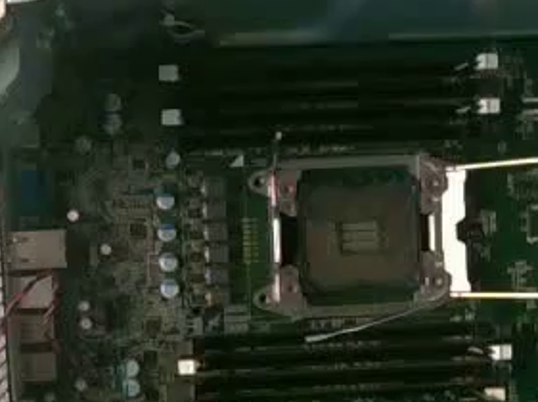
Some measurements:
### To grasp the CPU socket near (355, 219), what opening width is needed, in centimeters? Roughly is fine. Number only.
8

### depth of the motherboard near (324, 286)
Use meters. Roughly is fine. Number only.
0.36

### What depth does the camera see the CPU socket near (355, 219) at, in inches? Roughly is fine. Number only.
14

